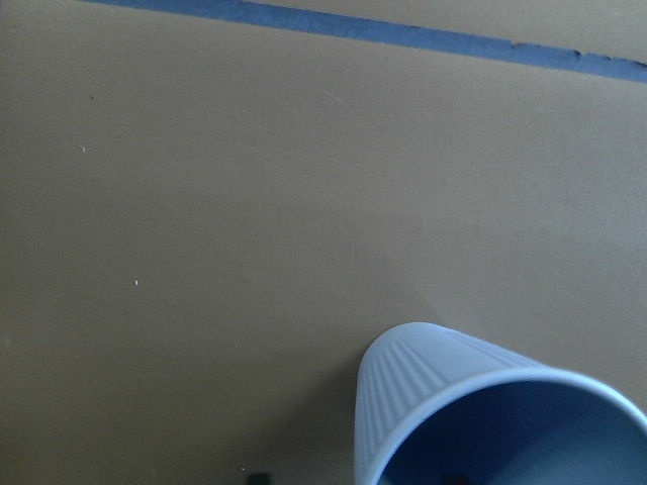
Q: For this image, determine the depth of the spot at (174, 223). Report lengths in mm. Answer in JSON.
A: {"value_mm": 213}
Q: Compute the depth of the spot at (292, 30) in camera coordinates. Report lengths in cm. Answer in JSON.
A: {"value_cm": 21.2}
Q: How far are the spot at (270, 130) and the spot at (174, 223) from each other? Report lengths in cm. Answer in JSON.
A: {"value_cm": 6.1}
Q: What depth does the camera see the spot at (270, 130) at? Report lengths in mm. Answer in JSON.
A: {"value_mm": 213}
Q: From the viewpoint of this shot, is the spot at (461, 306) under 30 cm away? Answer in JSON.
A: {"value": true}
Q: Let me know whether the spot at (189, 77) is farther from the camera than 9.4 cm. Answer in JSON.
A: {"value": true}
